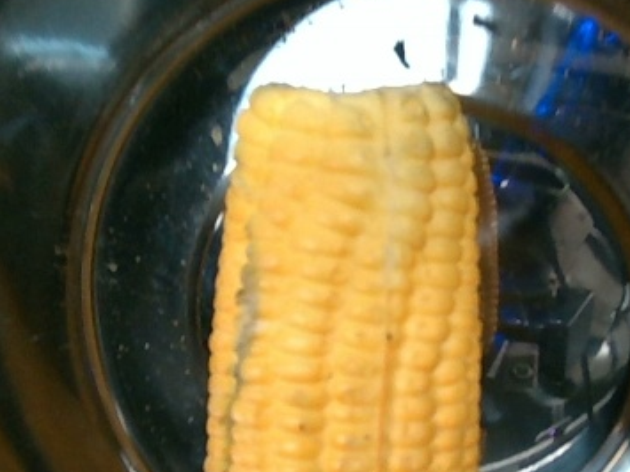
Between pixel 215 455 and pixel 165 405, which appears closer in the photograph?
pixel 215 455

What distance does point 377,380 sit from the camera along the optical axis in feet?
0.374

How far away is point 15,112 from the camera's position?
18.5 centimetres

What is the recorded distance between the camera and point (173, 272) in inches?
8.24

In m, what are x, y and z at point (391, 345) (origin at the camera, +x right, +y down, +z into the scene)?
(0.013, 0.018, 0.114)

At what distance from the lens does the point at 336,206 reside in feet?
0.374

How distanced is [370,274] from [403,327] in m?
0.011

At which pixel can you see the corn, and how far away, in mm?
[341,407], 114 mm

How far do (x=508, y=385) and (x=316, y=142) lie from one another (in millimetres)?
119

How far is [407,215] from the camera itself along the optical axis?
4.54 inches

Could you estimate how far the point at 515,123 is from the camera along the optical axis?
19.0 cm

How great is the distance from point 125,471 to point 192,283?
6.0 centimetres

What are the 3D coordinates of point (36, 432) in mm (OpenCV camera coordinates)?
(-78, 56, 199)

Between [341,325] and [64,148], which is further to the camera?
[64,148]

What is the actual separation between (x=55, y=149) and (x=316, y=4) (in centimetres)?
8.0

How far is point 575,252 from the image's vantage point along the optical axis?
19.1cm

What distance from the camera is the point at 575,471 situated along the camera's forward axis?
0.196 m
